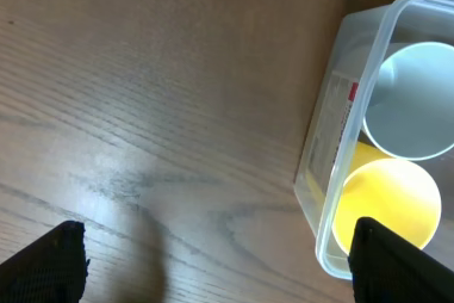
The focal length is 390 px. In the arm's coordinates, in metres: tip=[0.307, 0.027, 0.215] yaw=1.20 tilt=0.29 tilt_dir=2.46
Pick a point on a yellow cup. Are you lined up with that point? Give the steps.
Yellow cup: pixel (391, 195)
Going straight down, the gripper lands at: (185, 92)
Offset right in the image: about 0.148 m
Offset up in the image: about -0.067 m
Image right, in the arm's axes = (cos(yaw), sin(yaw)) = (cos(1.20), sin(1.20)) = (0.362, 0.932)
Image up, in the arm's axes = (-sin(yaw), cos(yaw)) = (-0.932, 0.362)
Move = offset right * image right + offset up * image up = 0.148 * (0.362, 0.932) + (-0.067) * (-0.932, 0.362) = (0.116, 0.114) m
New position = tip + move = (0.307, 0.027) + (0.116, 0.114) = (0.423, 0.141) m
Length of the move = sqrt(0.116^2 + 0.114^2) = 0.163 m
Lined up (within 0.02 m)? 0.163 >= 0.02, so no
